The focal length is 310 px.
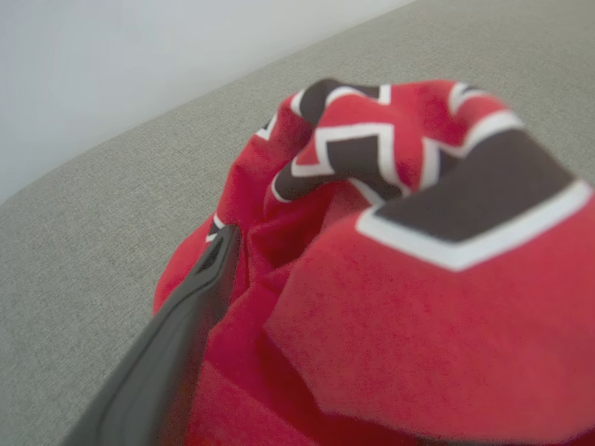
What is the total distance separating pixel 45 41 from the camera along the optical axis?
254 millimetres

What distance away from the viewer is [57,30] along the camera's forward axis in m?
0.255

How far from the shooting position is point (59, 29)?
255mm

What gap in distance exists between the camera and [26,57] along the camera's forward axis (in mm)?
254

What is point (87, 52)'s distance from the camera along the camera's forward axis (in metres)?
0.283

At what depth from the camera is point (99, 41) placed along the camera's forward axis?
0.282 meters

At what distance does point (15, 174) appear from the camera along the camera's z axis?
31.9cm

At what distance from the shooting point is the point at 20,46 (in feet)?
0.805
